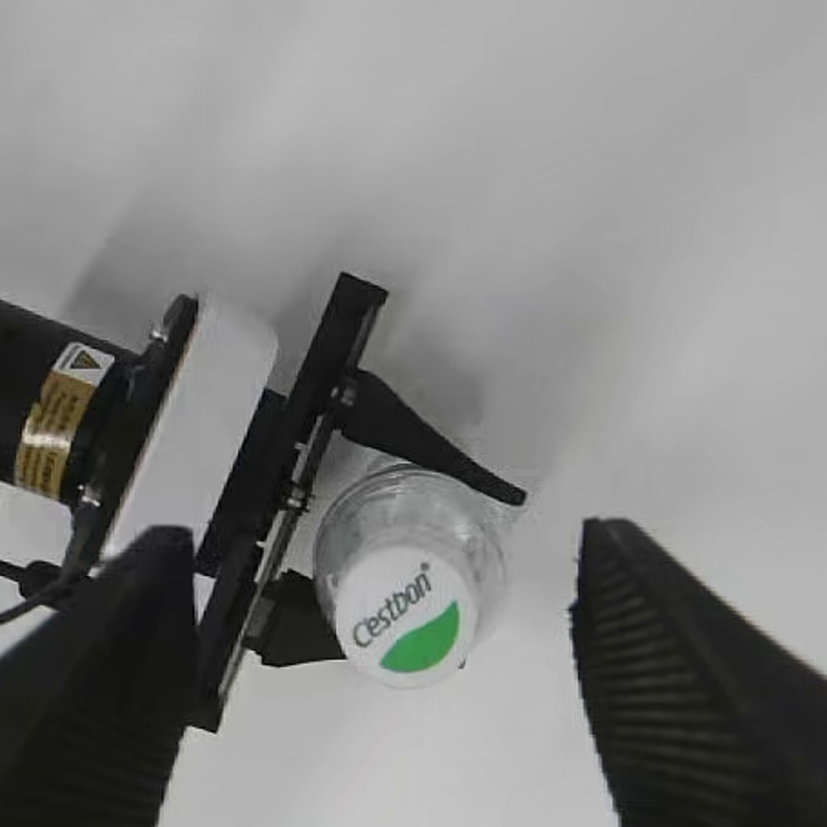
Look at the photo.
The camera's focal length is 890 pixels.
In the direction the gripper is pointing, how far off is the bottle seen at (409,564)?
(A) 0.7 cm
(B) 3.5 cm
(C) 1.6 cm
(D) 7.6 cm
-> D
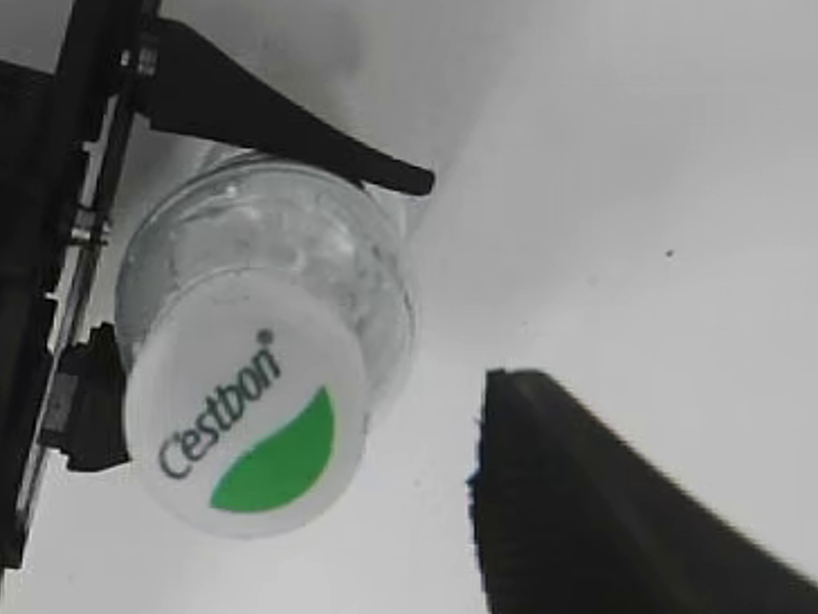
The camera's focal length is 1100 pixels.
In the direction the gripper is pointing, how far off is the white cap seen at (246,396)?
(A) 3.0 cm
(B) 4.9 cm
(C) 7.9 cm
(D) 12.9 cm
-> A
